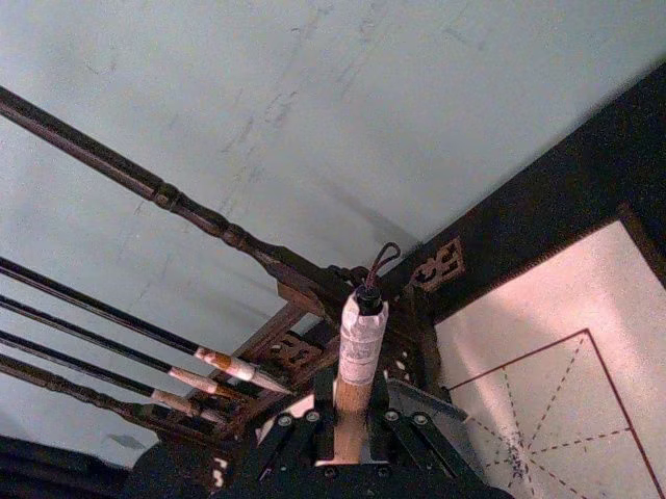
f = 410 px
> Please compare the spot at pixel (361, 105) and the handle at (361, 343) and say which is nearer to the camera.
a) the handle at (361, 343)
b) the spot at pixel (361, 105)
a
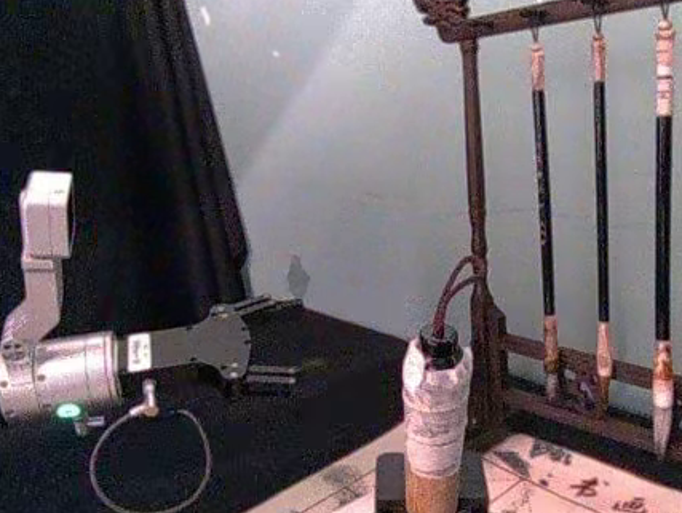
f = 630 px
> Please compare the brush at (436, 422) and the spot at pixel (210, 165) and say which is nearer to the camera.
a) the brush at (436, 422)
b) the spot at pixel (210, 165)
a
